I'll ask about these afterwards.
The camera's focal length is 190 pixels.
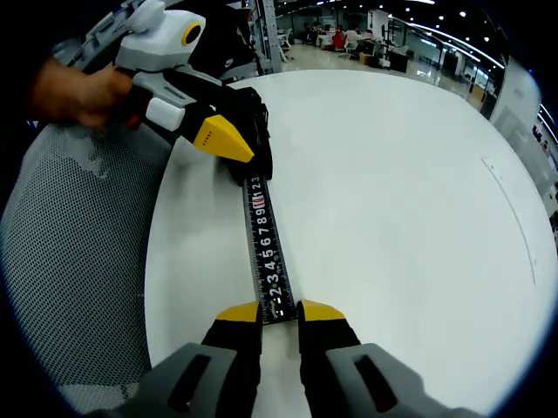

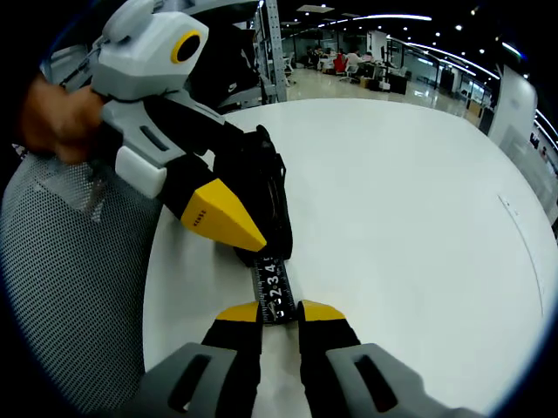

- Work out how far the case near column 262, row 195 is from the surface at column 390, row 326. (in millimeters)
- 136 millimetres
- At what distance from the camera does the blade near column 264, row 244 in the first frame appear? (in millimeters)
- 137 millimetres
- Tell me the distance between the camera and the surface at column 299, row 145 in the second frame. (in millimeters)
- 263 millimetres
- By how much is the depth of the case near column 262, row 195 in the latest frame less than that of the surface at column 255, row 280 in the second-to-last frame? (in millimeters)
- 24 millimetres
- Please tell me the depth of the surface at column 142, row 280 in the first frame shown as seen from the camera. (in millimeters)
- 161 millimetres
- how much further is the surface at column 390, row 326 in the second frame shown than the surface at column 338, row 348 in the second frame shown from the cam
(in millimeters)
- 44 millimetres
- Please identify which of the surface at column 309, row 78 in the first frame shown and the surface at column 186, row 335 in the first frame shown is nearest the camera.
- the surface at column 186, row 335 in the first frame shown
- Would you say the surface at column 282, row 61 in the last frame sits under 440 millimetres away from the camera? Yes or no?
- no
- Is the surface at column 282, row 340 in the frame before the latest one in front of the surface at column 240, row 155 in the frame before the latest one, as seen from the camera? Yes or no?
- yes
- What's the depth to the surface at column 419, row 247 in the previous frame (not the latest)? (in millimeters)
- 136 millimetres
